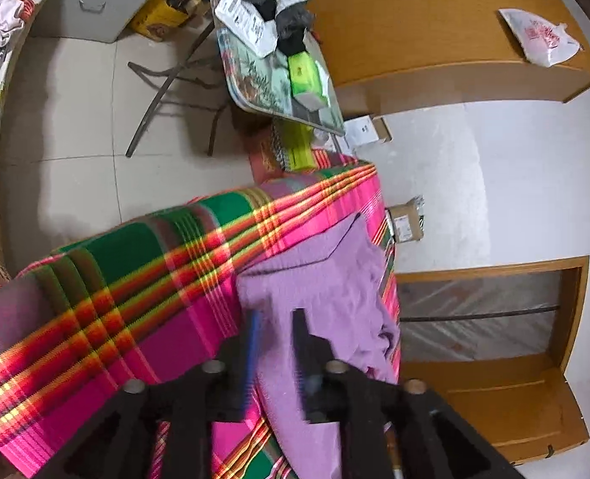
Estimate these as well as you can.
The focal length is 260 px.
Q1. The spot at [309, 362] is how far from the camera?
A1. Close to 8.5 cm.

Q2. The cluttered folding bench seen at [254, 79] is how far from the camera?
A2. Close to 41.5 cm.

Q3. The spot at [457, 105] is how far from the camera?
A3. Close to 111.9 cm.

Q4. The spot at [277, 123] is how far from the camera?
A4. Close to 114.2 cm.

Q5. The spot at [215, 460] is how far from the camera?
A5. Close to 11.9 cm.

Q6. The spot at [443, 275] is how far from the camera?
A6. Close to 134.4 cm.

